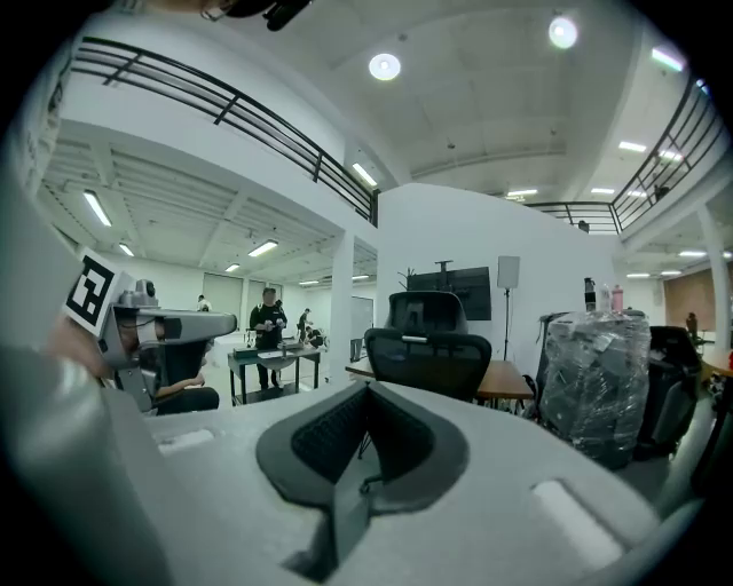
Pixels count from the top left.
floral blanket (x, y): floral blanket not found
